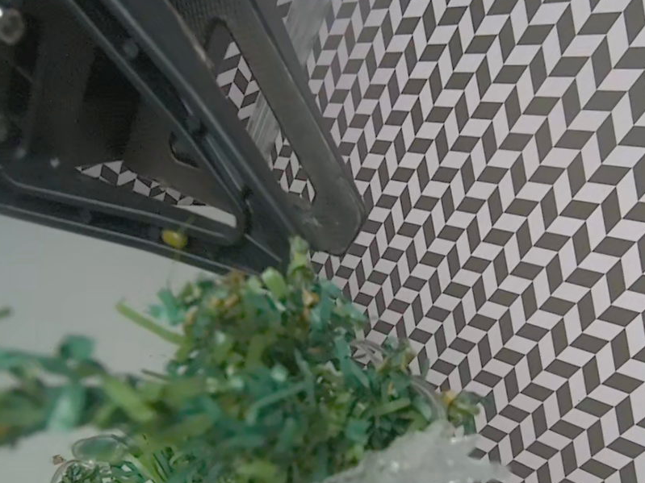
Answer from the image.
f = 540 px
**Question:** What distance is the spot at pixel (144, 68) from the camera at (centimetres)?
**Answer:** 12.6 cm

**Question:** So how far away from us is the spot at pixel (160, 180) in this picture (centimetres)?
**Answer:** 14.8 cm

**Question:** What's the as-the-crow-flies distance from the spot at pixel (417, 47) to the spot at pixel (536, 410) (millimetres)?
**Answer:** 399 mm

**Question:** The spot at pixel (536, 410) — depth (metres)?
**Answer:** 0.543 m

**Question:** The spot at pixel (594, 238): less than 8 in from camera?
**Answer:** no

